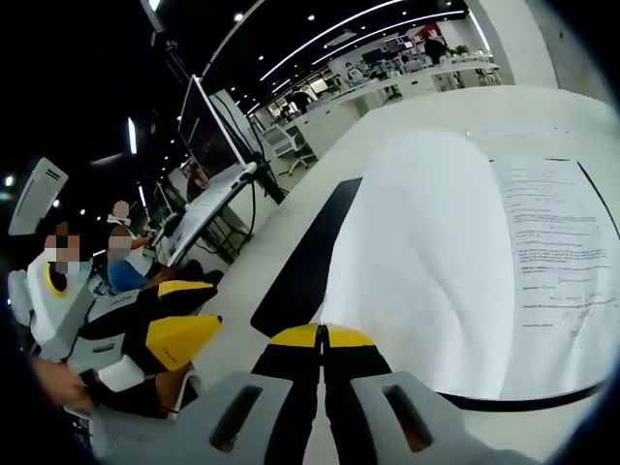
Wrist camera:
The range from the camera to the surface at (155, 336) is 7.4 centimeters.
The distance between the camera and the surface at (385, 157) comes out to 38.9 centimeters.
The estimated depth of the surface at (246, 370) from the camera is 20.0 centimeters.
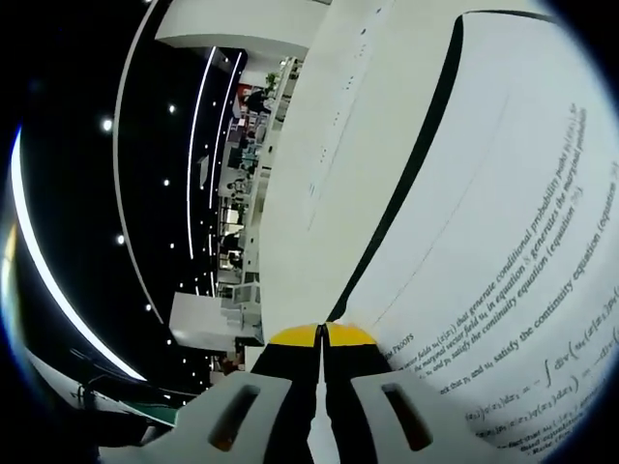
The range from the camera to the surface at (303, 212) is 26.0 centimeters.
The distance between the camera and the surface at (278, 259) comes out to 39.5 centimeters.
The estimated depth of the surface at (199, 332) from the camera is 335.8 centimeters.
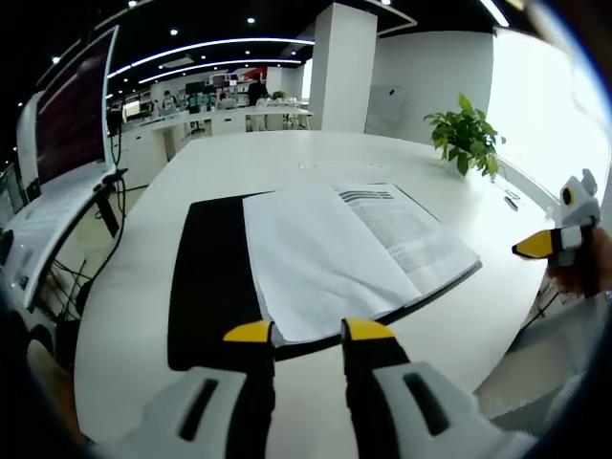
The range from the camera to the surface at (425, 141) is 235.2 centimeters.
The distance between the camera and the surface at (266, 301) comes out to 21.0 centimeters.
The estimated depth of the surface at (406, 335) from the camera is 18.3 centimeters.
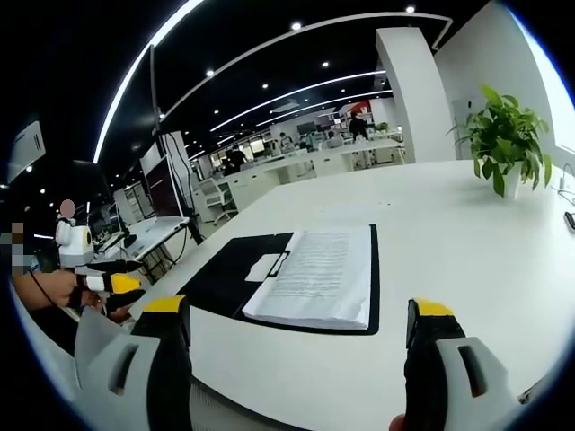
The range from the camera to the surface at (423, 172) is 75.1 centimeters.
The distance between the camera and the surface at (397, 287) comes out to 27.0 centimeters.
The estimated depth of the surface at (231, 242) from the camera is 64.0 centimeters.
